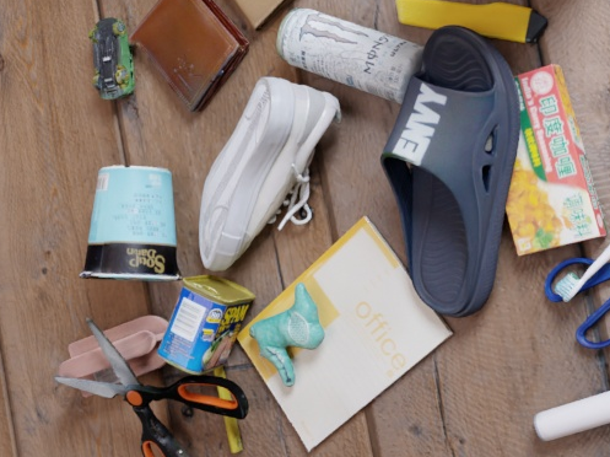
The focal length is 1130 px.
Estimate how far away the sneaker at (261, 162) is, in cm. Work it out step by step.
Opposite edges: (314, 88), (206, 269)
Physical size across the view ≈ 21.3 cm
Size in the image = √((314 - 206)² + (269 - 88)²) = 211 px
Depth = focal length · physical size / size in the image = 1130 · 21.3 / 211 = 114.1 cm
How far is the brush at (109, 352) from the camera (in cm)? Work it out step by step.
Opposite edges: (61, 363), (164, 363)
Physical size across the view ≈ 11.4 cm
Size in the image = 164 - 61 = 103 px
Depth = focal length · physical size / size in the image = 1130 · 11.4 / 103 = 125.1 cm
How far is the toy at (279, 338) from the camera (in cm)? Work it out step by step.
Opposite edges: (262, 356), (317, 306)
Physical size across the view ≈ 7.5 cm
Size in the image = √((317 - 262)² + (356 - 306)²) = 74 px
Depth = focal length · physical size / size in the image = 1130 · 7.5 / 74 = 114.5 cm
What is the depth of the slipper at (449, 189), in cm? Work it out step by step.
Opposite edges: (473, 31), (427, 305)
Physical size across the view ≈ 24.7 cm
Size in the image = √((473 - 427)² + (305 - 31)²) = 278 px
Depth = focal length · physical size / size in the image = 1130 · 24.7 / 278 = 100.4 cm
